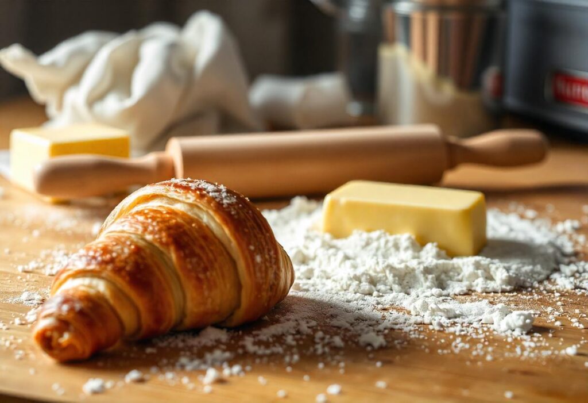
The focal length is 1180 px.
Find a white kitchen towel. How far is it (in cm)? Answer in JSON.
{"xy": [302, 101], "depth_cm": 114.3}
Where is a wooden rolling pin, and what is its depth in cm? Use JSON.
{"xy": [292, 160], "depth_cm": 92.5}
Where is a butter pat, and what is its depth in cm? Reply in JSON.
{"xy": [410, 213], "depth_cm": 79.0}
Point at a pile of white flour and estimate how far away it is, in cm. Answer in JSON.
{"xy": [421, 268], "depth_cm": 74.8}
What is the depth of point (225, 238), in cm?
66.9
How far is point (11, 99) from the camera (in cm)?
129.3
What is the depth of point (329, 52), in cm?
146.8
